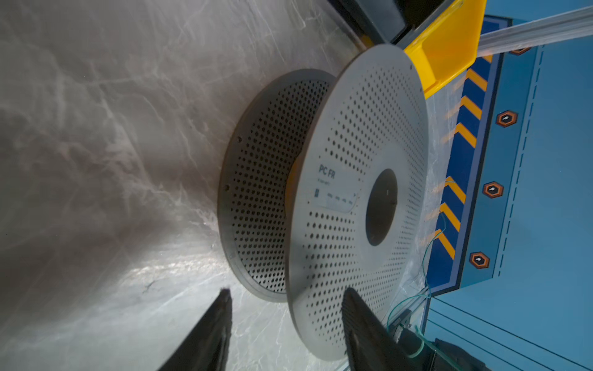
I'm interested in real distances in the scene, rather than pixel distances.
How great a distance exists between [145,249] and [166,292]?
29 mm

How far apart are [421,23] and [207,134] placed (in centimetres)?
20.6

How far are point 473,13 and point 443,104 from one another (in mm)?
274

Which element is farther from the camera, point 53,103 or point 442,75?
point 442,75

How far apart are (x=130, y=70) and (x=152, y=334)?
0.131 meters

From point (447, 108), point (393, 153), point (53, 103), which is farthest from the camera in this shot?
point (447, 108)

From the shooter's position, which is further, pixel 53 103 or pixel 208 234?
pixel 208 234

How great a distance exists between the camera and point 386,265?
172 mm

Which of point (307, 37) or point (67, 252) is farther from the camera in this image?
point (307, 37)

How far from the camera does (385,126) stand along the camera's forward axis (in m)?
0.134

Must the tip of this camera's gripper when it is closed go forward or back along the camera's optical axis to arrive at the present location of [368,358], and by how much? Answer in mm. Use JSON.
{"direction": "back", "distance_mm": 24}

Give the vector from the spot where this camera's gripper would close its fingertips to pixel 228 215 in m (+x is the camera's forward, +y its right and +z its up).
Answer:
(0.043, -0.040, 0.030)

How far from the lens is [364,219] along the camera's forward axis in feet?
0.439

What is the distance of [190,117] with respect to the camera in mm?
116

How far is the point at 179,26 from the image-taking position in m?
0.106

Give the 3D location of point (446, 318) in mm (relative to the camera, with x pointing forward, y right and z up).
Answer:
(653, 497, -403)

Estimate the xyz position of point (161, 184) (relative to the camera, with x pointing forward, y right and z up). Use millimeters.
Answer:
(111, -68, -1)

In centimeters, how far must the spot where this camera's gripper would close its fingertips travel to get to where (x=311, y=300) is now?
1.4

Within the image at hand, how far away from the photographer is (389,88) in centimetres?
12.9

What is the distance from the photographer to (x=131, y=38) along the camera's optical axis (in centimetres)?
9.4

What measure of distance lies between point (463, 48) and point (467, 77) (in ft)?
1.890

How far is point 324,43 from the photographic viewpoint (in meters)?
0.181

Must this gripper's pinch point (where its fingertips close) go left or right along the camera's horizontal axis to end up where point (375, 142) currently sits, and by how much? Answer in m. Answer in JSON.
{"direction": "right", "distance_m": 0.054}

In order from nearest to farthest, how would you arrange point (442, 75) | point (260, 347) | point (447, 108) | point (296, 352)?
point (260, 347)
point (296, 352)
point (442, 75)
point (447, 108)

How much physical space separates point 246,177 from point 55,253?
93 mm

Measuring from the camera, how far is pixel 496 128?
617 mm

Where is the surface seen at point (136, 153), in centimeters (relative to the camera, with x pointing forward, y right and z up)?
(10.1, -7.4, 1.3)
